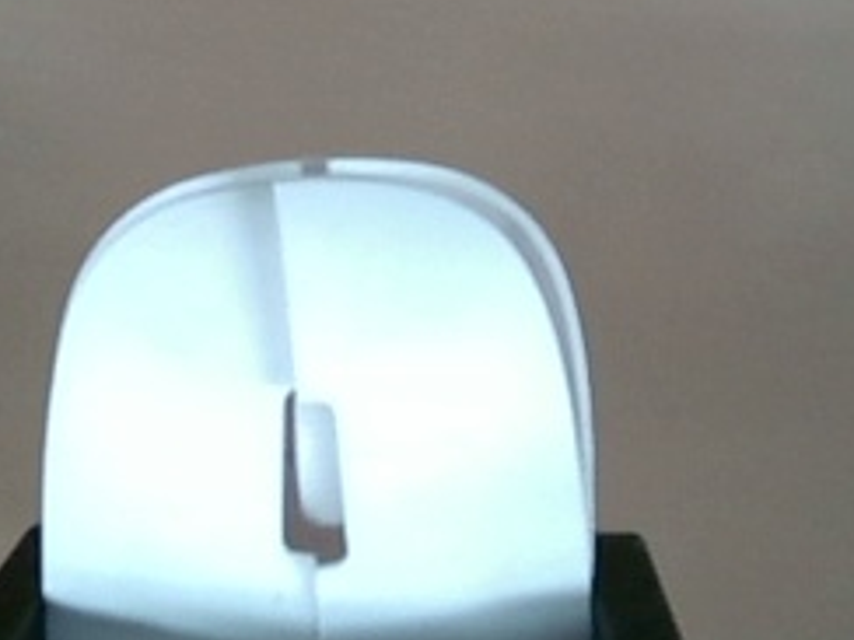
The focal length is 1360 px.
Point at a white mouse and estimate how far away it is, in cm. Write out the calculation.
Pixel: (316, 494)
Edges: (43, 560), (589, 553)
Size in pixels = √((589 − 43)² + (560 − 553)²) = 546 px
Physical size ≈ 5.7 cm
Distance from the camera = focal length × physical size ÷ size in pixels = 1360 × 5.7 ÷ 546 = 14.2 cm
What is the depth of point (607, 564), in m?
0.147
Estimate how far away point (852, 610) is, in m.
0.385
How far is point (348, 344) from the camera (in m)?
0.142
